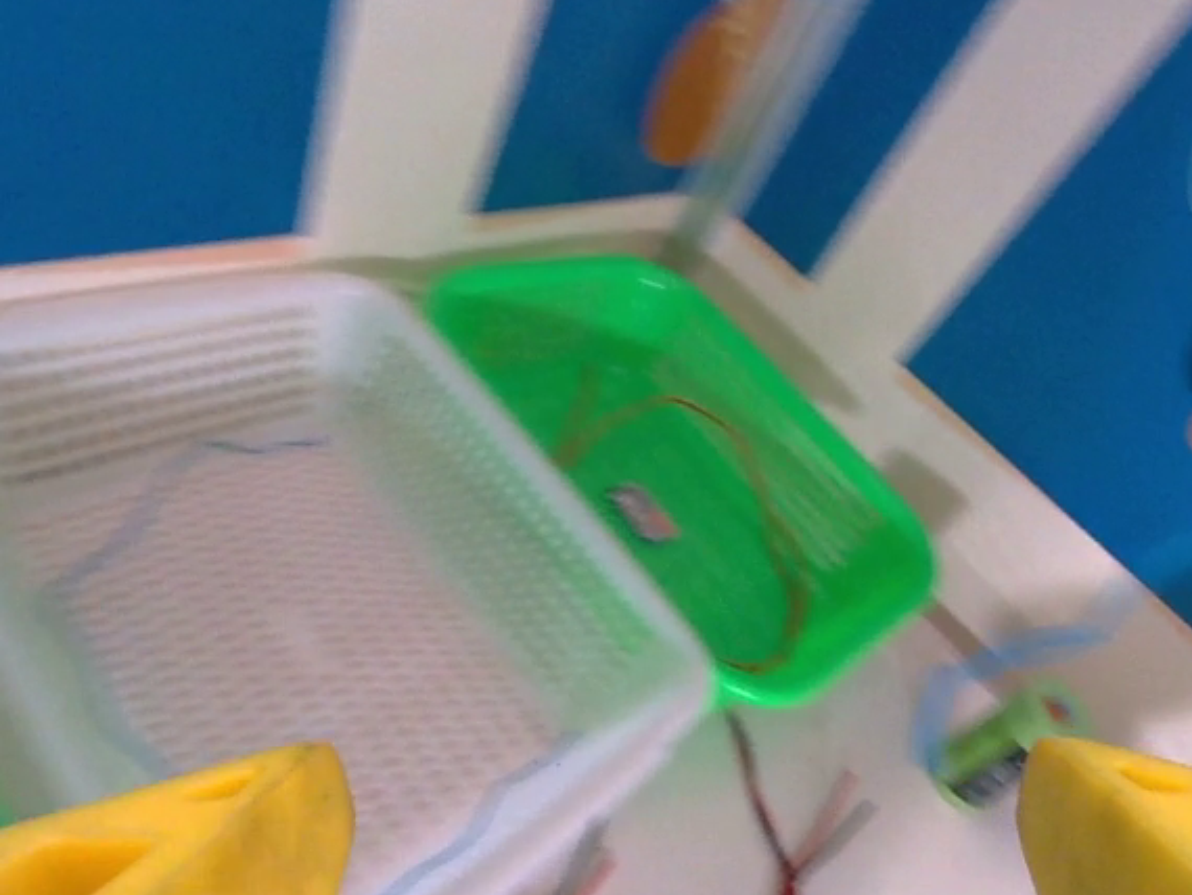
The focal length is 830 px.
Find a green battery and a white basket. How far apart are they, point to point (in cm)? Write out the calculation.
Green battery: pixel (983, 755), depth ~ 55.5 cm
White basket: pixel (285, 532), depth ~ 48.7 cm
Difference in the image plane ~ 46.8 cm
Depth difference = 55.5 - 48.7 = 6.8 cm
Distance = sqrt(difference in the image plane**2 + depth difference**2) = sqrt(46.8**2 + 6.8**2) = 47.3 cm
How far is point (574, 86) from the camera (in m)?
0.554
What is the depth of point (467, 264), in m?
0.614
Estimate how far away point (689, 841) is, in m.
0.477
